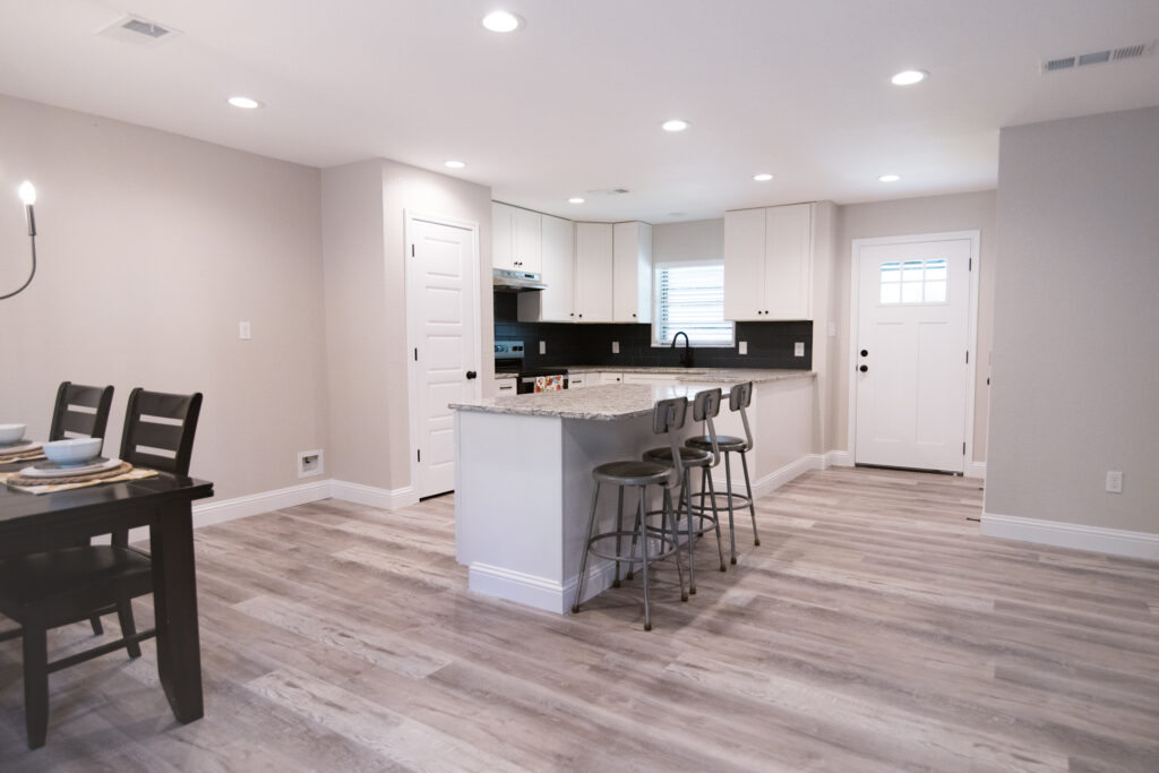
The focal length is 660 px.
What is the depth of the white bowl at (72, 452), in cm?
203.1
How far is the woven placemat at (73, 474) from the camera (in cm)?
189.6
